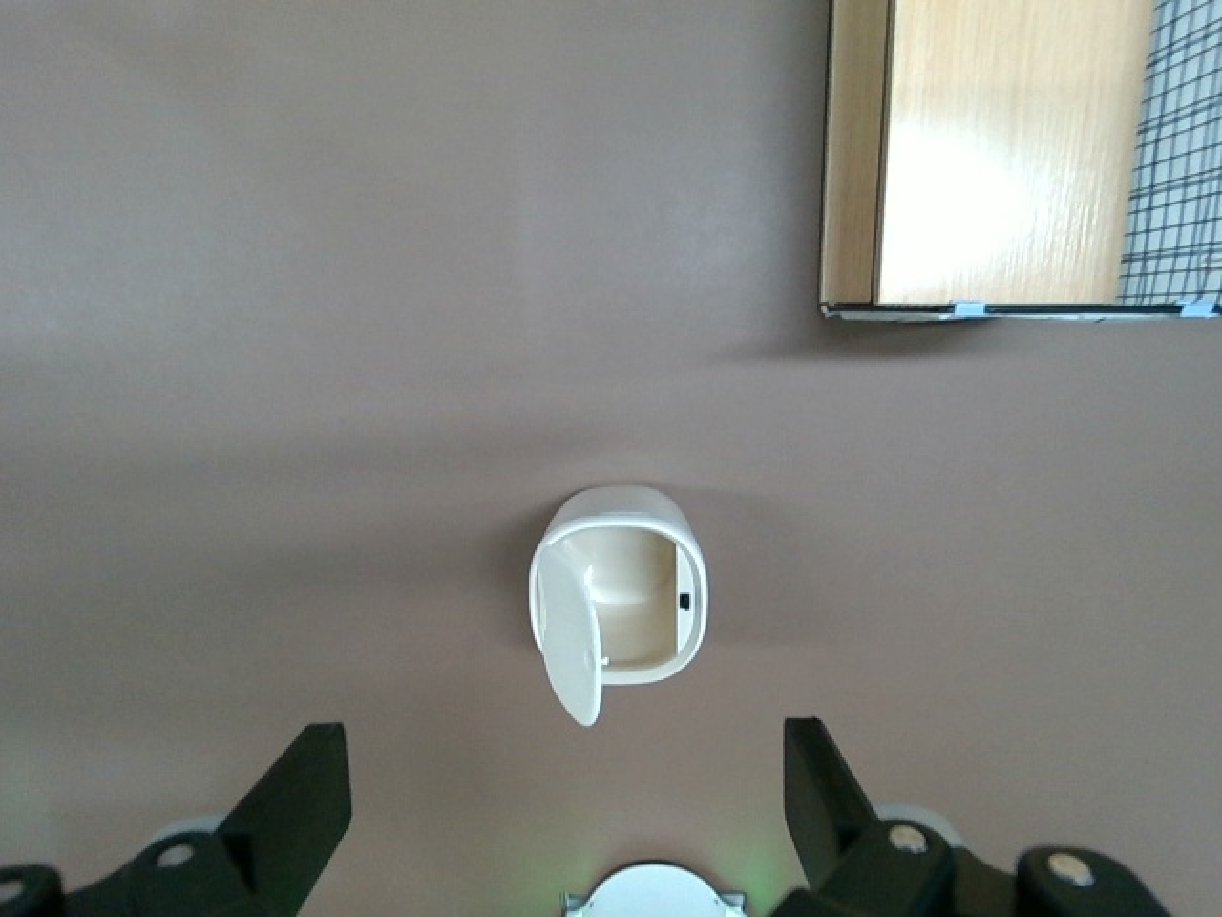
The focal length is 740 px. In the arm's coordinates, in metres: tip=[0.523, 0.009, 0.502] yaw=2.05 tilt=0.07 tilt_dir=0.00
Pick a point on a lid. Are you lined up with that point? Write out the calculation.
Lid: at (571, 648)
Spot straight below the gripper: (630, 409)
Error right in the picture: about -0.042 m
Error up in the picture: about -0.157 m
Picture right, in the arm's axes = (cos(yaw), sin(yaw)) = (cos(2.05), sin(2.05)) = (-0.461, 0.887)
Picture up, in the arm's axes = (-sin(yaw), cos(yaw)) = (-0.887, -0.461)
Move = error right * picture right + error up * picture up = -0.042 * (-0.461, 0.887) + (-0.157) * (-0.887, -0.461) = (0.159, 0.035) m
Target = tip + move = (0.523, 0.009) + (0.159, 0.035) = (0.682, 0.044) m
Length of the move = sqrt(0.159^2 + 0.035^2) = 0.163 m
Lined up (within 0.02 m)? 0.163 >= 0.02, so no
